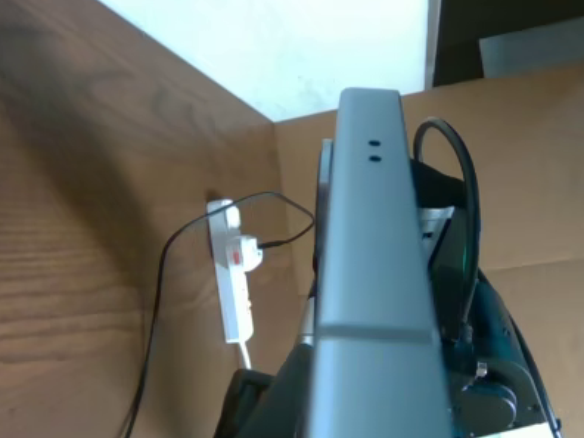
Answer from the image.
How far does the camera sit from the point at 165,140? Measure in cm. 62.1 centimetres
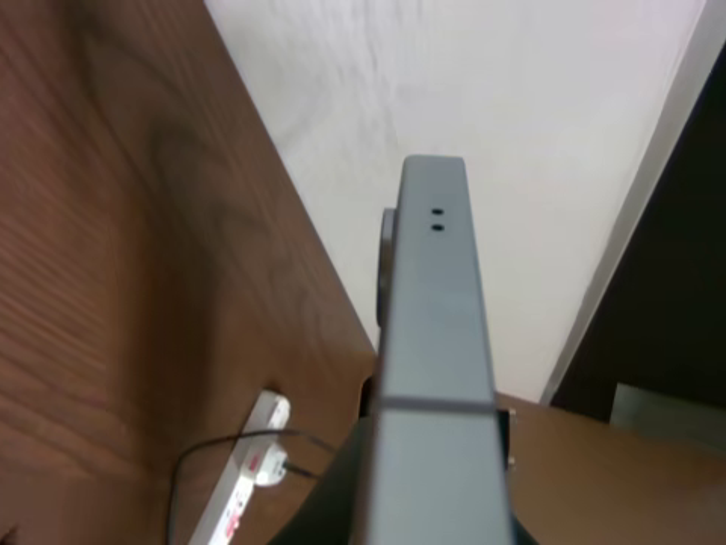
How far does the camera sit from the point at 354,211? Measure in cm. 61.1 centimetres
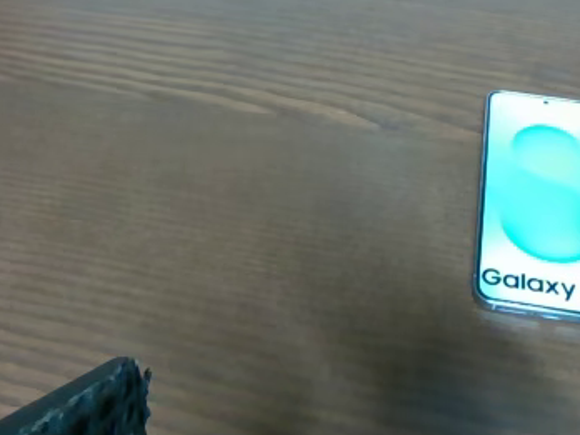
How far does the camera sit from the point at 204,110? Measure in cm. 32.4 centimetres
